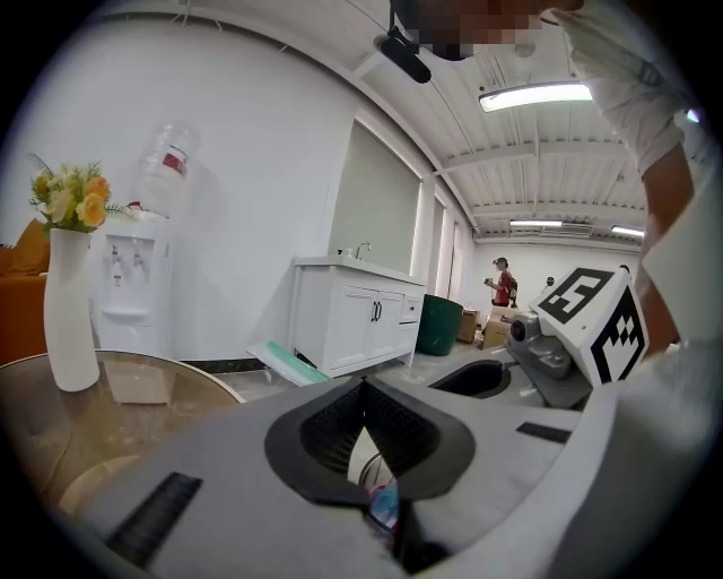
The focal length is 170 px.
the point at column 219, row 316 or the point at column 290, row 288 in front = the point at column 219, row 316
more distant: the point at column 373, row 331 or the point at column 322, row 238 = the point at column 322, row 238
the point at column 224, row 224 depth from viewpoint = 81 cm
